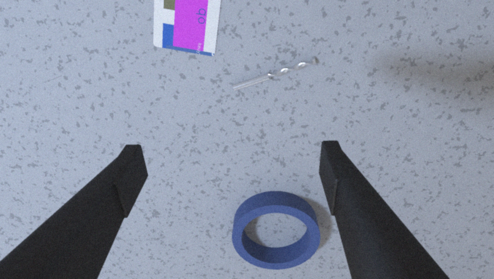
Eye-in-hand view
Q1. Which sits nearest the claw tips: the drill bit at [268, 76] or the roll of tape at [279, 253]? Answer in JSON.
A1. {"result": "drill bit"}

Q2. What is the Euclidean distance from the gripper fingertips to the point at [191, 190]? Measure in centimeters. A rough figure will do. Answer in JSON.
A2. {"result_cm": 25}

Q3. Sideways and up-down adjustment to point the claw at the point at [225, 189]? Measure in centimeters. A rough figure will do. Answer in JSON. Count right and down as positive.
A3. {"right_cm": -2, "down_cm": 16}

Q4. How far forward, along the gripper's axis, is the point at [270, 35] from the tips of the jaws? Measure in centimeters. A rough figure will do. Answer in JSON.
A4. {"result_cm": 19}

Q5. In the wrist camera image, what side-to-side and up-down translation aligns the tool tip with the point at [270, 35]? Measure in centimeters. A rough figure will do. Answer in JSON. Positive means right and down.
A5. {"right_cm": 2, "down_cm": 0}

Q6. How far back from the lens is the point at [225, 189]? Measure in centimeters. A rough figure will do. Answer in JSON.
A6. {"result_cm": 35}

